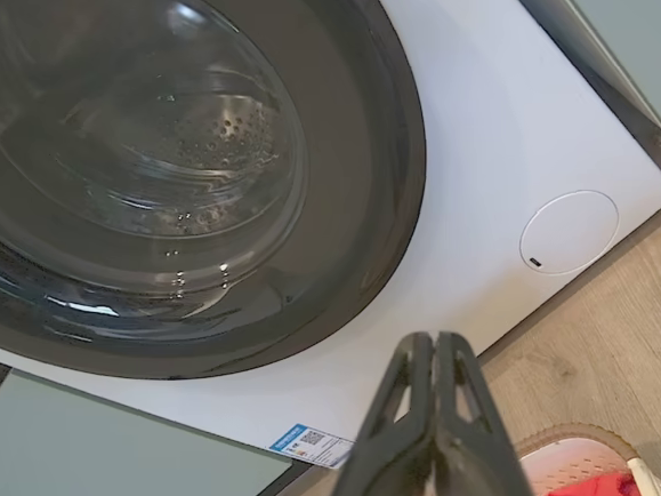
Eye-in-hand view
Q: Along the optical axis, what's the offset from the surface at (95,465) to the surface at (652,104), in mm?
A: -277
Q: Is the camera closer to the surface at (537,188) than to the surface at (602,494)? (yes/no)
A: no
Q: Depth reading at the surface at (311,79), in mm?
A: 456
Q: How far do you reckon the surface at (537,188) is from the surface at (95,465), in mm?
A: 672
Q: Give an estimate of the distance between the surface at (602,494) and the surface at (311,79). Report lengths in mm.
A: 402
